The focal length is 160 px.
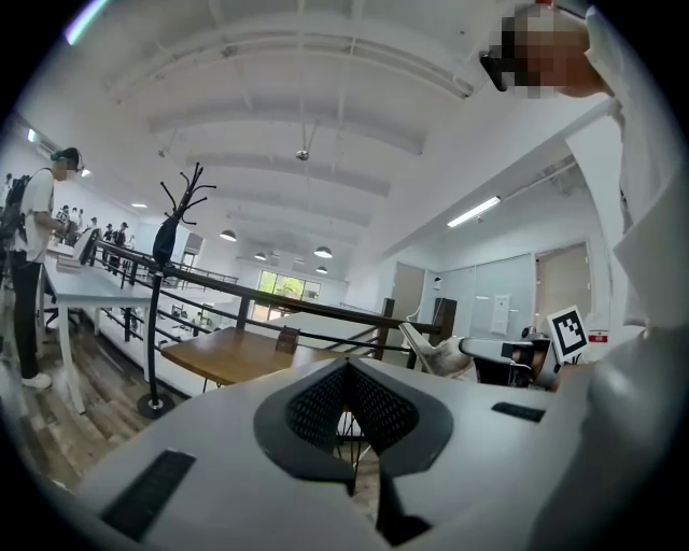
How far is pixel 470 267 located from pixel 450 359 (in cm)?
403.0

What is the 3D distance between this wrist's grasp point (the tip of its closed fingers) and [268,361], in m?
0.805

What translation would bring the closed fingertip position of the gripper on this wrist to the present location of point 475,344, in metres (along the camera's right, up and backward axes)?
(0.185, -0.047, -0.083)

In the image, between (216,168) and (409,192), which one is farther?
(216,168)

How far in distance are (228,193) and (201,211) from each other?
1.668 meters

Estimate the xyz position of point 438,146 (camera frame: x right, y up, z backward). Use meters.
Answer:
(1.280, 1.777, -1.681)

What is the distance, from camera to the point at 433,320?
147.0 cm

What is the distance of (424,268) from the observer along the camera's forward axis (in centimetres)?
433.4

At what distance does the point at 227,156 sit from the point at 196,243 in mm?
4429

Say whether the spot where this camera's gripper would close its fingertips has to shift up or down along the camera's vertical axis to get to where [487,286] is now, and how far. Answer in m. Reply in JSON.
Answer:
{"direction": "down", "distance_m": 0.138}

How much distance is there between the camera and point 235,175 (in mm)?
3641

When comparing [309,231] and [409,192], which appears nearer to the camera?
[409,192]

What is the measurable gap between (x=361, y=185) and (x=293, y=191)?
196.2 centimetres

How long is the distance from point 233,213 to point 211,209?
872 mm

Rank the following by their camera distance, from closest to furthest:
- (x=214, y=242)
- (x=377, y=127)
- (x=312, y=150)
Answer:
1. (x=377, y=127)
2. (x=312, y=150)
3. (x=214, y=242)

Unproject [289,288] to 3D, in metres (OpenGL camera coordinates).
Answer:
(-2.531, -0.535, -7.228)

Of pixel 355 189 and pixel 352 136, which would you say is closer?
pixel 352 136

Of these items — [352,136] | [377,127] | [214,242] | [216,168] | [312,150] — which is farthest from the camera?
[214,242]

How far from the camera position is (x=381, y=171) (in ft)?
10.318

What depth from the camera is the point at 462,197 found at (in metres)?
1.245

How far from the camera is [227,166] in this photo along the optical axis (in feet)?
10.529

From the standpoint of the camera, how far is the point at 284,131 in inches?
95.64

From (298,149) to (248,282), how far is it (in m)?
5.900

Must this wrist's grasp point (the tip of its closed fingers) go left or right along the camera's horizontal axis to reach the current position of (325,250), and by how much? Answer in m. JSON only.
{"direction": "left", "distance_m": 0.572}

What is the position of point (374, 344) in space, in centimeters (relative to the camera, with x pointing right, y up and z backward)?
(24.1, -55.0, -125.6)

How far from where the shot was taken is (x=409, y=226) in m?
2.282

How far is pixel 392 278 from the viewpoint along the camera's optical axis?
4.173 meters
